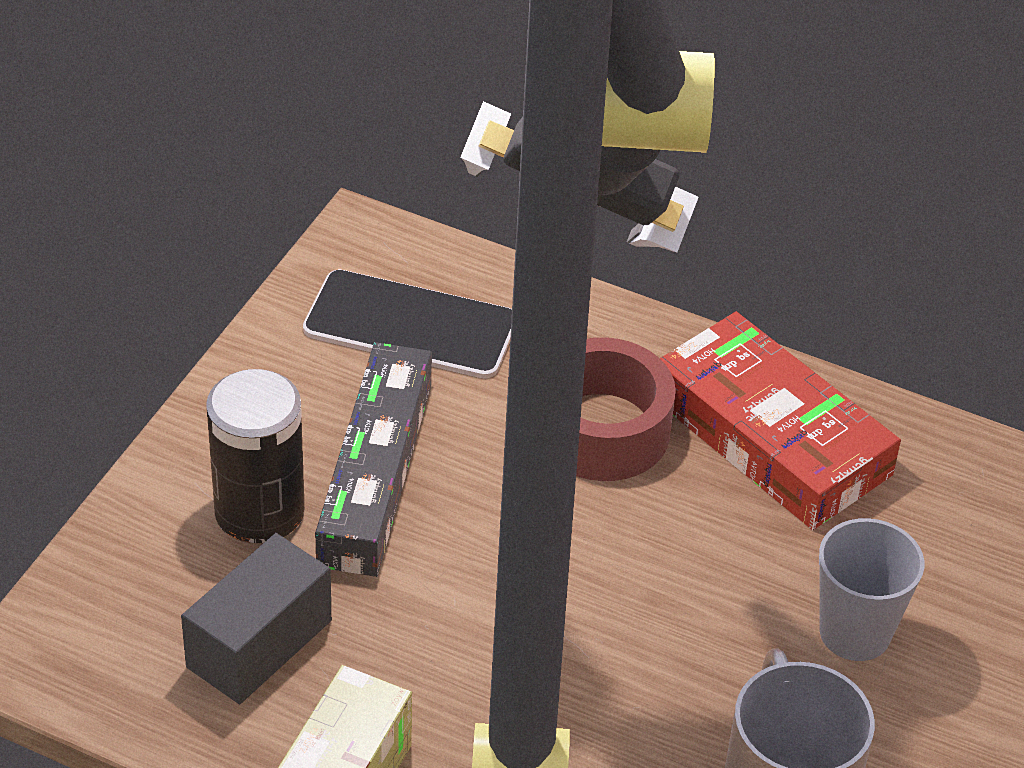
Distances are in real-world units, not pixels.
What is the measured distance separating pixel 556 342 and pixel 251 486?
465 mm

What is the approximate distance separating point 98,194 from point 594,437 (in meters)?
1.704

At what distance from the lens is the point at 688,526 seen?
1804 millimetres

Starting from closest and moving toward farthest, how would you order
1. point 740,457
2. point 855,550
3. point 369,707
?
point 369,707 < point 855,550 < point 740,457

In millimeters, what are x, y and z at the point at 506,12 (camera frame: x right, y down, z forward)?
(-8, -559, 3671)

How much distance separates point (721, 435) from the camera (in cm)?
184.1

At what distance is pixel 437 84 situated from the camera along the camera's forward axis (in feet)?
11.635

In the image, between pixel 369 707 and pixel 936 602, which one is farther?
pixel 936 602

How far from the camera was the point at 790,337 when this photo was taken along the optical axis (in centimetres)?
321.0

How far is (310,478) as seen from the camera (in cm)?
182.3

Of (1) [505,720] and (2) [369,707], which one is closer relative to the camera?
(1) [505,720]

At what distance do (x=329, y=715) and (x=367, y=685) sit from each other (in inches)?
1.36

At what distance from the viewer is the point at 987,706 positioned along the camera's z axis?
5.577 feet

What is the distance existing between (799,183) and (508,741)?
6.693 ft

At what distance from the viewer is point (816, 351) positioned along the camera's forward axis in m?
3.194

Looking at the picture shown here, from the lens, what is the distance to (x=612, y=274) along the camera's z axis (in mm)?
3281

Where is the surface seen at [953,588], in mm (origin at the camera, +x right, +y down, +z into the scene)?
(321, 149, 1773)
